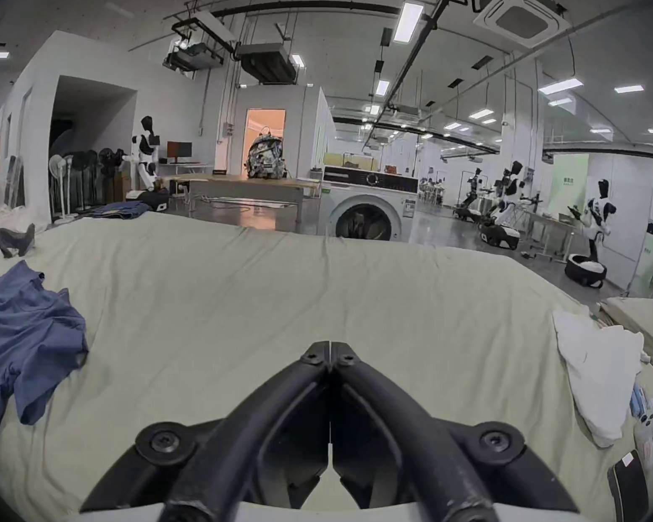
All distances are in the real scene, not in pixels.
* **d(the spot at pixel 473,163, the spot at pixel 508,327):** 764 cm
* **d(the spot at pixel 434,272, the spot at pixel 488,220):** 416 cm
* **d(the spot at pixel 495,399, the spot at pixel 252,263):** 59 cm
* **camera range to the spot at pixel 252,263:** 60 cm
* **the spot at pixel 473,163 depth value:** 603 cm
* **greater camera distance (the spot at pixel 495,399, the spot at pixel 297,108):** the spot at pixel 297,108
* **the spot at pixel 488,220 distance to camera:** 373 cm
* **lens-to-spot at pixel 508,327 distance:** 40 cm
